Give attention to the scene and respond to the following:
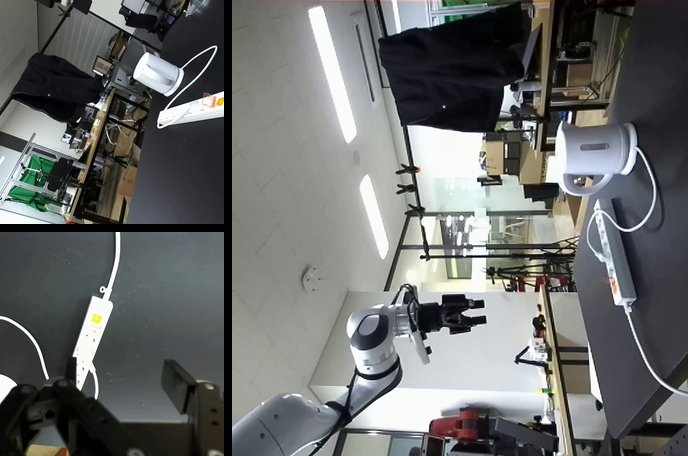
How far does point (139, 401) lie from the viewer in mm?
668

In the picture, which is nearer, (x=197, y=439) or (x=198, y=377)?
(x=197, y=439)

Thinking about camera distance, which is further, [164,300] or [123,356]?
[123,356]

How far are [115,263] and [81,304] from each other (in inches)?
4.66

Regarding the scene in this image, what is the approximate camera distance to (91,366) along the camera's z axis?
597mm

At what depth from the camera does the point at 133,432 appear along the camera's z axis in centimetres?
9.1

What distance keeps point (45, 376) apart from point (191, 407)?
52.6 centimetres

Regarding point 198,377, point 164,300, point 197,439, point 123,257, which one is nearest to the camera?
point 197,439

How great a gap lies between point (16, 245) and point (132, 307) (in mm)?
292

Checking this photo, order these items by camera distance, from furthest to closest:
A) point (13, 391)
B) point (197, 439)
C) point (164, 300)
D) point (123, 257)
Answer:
point (164, 300) → point (123, 257) → point (13, 391) → point (197, 439)

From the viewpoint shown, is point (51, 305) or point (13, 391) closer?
point (13, 391)

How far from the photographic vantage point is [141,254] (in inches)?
19.86

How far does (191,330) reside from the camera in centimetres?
58.8

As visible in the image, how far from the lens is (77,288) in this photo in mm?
520

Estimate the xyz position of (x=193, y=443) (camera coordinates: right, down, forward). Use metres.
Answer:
(0.029, 0.036, 0.088)

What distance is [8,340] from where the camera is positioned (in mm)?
557

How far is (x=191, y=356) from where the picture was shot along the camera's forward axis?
62.0 cm

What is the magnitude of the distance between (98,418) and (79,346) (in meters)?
0.471

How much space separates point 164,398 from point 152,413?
61 millimetres

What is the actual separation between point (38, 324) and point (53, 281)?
113mm

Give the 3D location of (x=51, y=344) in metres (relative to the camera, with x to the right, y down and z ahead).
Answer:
(-0.156, 0.002, 0.571)

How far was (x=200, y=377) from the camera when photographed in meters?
0.647

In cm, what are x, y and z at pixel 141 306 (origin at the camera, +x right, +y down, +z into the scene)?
(6.7, -8.9, 55.2)
